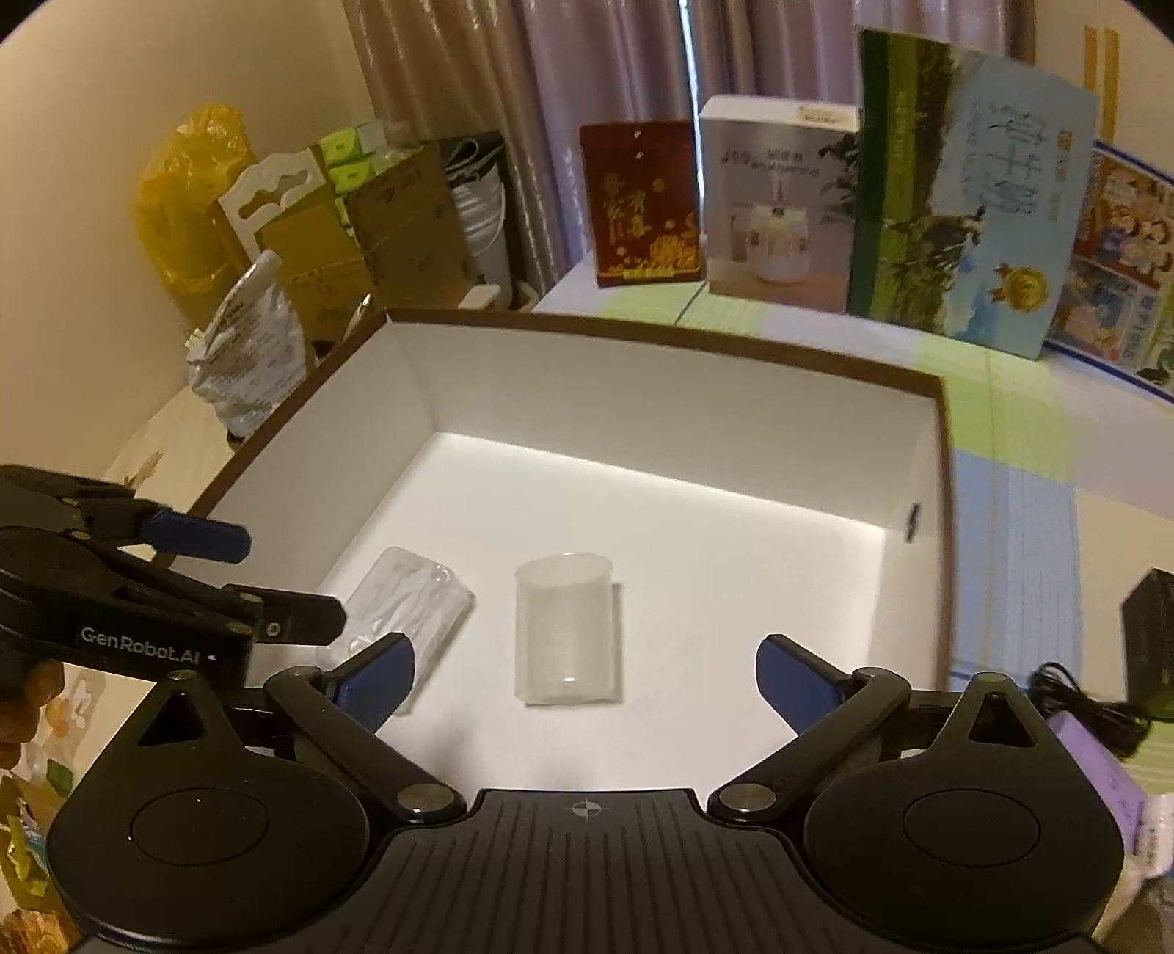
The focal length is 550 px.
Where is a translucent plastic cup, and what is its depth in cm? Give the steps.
Position in the image: (564, 654)
Opposite edges: (566, 554), (566, 704)
Size in the image = 704 − 554 = 150 px
Actual size ≈ 8.0 cm
Depth = focal length × actual size / size in the image = 550 × 8.0 / 150 = 29.3 cm
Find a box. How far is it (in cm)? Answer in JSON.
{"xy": [776, 160], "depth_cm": 36.2}
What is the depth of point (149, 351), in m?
1.082
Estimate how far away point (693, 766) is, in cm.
24.0
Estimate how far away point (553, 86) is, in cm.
113.3
